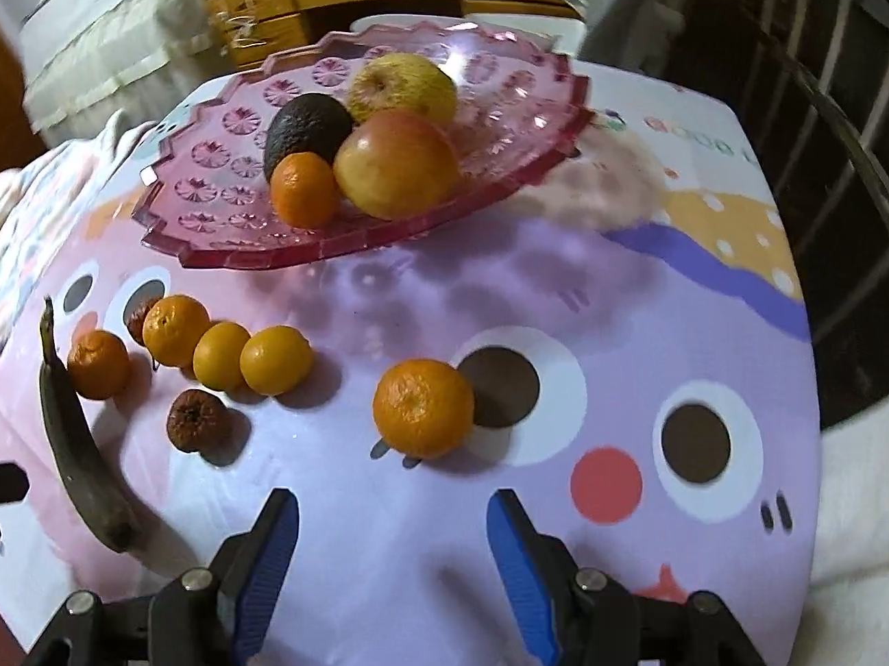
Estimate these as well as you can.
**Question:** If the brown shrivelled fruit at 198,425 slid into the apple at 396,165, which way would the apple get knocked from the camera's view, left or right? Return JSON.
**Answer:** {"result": "right"}

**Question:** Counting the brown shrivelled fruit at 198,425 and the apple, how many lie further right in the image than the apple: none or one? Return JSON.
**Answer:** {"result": "none"}

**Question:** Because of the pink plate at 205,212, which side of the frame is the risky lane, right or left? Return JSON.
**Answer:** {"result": "left"}

